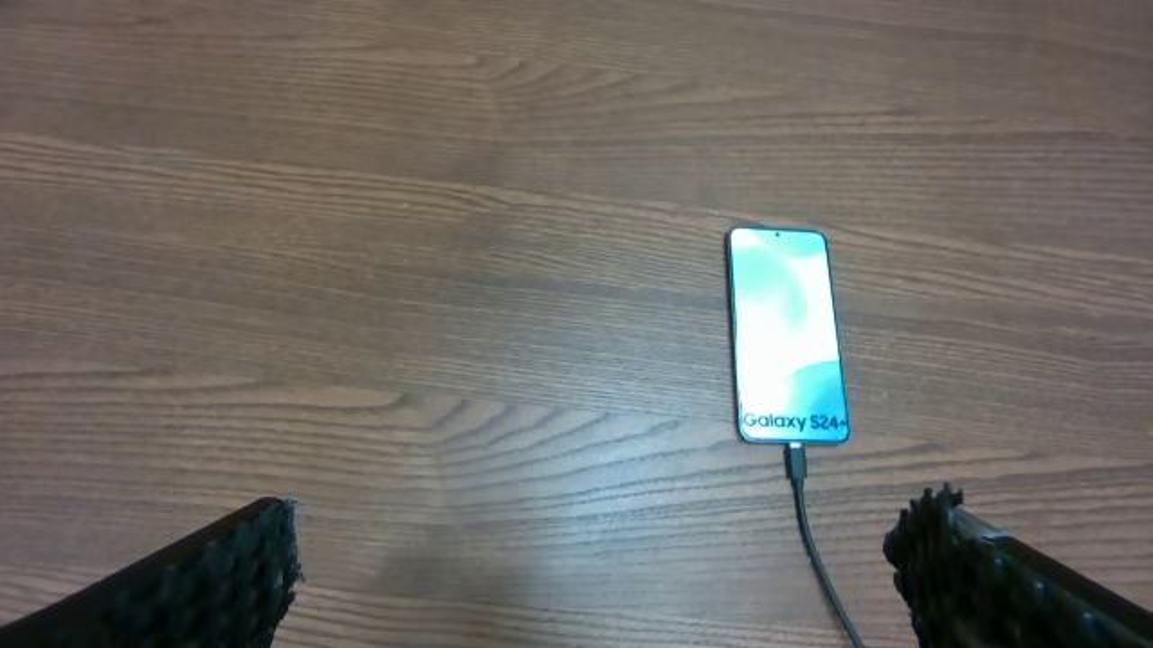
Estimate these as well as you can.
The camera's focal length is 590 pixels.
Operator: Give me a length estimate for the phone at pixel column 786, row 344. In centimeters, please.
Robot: Roughly 15.5 centimeters
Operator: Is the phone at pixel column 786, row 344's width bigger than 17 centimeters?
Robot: No
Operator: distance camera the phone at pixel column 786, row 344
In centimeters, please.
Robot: Roughly 40.6 centimeters
